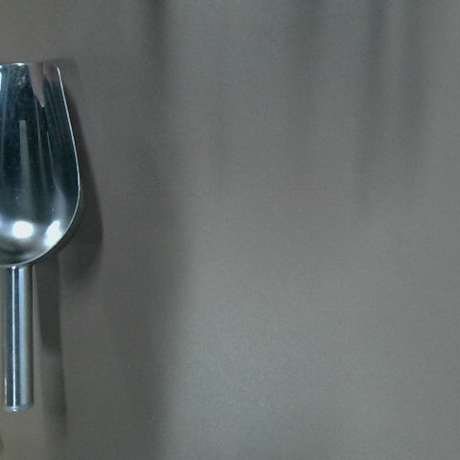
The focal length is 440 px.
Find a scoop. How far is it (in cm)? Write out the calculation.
Position in the image: (10, 196)
Opposite edges: (9, 64), (9, 410)
Apparent size = 410 − 64 = 346 px
Physical size ≈ 23.5 cm
Depth = focal length × physical size / apparent size = 440 × 23.5 / 346 = 29.9 cm
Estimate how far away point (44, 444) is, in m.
0.353
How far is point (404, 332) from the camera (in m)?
0.327
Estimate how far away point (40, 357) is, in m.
0.346
